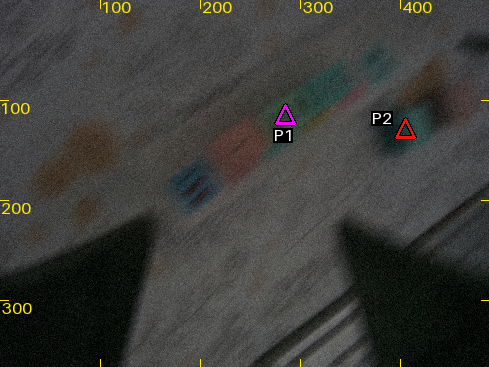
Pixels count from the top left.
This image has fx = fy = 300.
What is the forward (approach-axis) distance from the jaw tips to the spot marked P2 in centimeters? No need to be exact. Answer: approx. 15 centimetres
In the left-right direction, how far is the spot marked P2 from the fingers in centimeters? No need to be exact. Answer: right: 16 centimetres
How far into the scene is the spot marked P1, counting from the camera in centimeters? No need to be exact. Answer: approx. 22 centimetres
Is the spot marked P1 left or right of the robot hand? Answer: right
